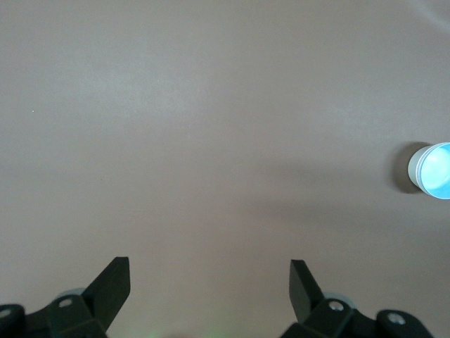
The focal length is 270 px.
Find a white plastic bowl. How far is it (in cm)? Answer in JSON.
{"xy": [429, 167], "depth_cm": 56.9}
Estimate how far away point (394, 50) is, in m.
0.580
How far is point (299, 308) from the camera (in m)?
0.129
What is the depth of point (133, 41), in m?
0.573
